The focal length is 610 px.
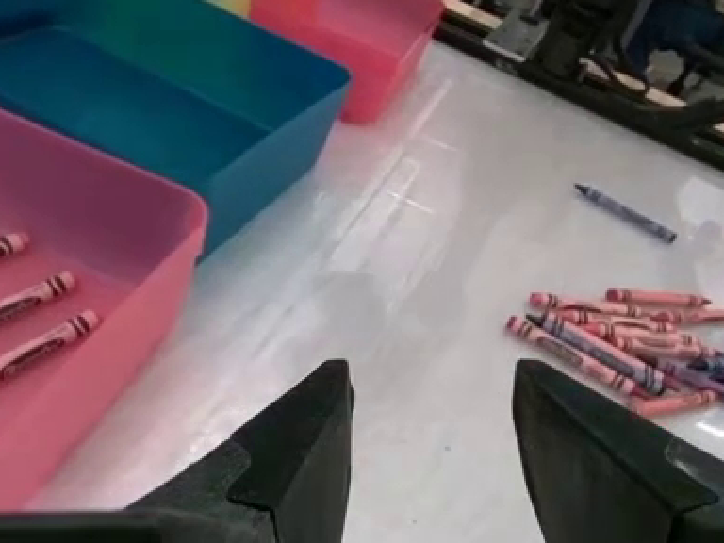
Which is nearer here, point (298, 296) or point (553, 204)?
point (298, 296)

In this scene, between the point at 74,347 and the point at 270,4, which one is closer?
the point at 74,347

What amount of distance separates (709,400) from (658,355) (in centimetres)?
3.8

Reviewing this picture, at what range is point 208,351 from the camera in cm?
29.3

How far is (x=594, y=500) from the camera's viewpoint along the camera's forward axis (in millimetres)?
73

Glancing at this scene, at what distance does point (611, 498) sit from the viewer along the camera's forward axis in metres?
0.069

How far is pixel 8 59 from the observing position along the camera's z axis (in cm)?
43.0

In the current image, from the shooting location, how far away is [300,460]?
0.226 ft

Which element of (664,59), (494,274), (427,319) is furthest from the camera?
(664,59)

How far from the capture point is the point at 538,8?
2.148ft

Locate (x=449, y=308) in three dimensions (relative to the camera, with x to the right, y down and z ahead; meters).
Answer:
(0.053, 0.022, 0.367)

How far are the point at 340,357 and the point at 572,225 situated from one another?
257 millimetres

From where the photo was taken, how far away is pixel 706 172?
639 mm

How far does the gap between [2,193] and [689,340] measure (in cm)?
40.9

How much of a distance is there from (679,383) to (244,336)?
0.843ft

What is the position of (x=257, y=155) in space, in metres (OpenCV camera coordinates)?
(-0.054, -0.059, 0.317)

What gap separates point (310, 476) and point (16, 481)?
175mm

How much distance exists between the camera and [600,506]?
0.072 meters

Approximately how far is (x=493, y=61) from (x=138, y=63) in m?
0.389

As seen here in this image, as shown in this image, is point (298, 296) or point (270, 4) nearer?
point (298, 296)

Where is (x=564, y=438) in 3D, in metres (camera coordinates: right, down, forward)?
(0.028, 0.023, 0.082)

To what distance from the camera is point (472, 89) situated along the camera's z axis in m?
0.628

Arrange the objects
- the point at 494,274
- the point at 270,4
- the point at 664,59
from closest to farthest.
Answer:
the point at 494,274 < the point at 270,4 < the point at 664,59
